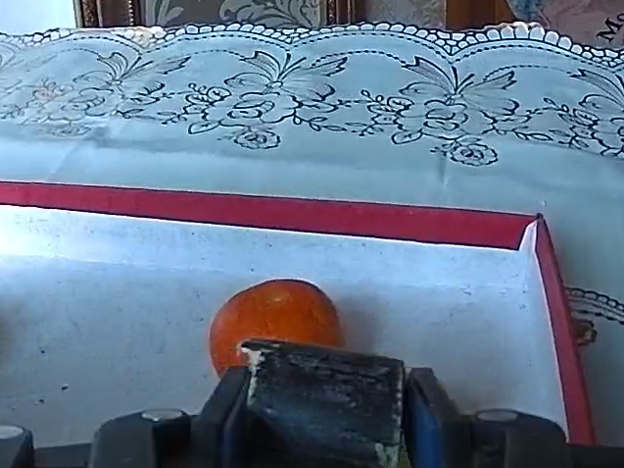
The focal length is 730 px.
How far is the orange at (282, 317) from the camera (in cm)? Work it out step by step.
Actual span ≈ 4.2 cm
Endpoints: (208, 335), (334, 306)
Span in pixels = √((334 - 208)² + (335 - 306)²) = 129 px
Distance from the camera = focal length · actual span / span in pixels = 730 · 4.2 / 129 = 23.8 cm
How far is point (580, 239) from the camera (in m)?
0.325
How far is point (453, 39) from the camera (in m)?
0.553
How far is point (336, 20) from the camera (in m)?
1.094
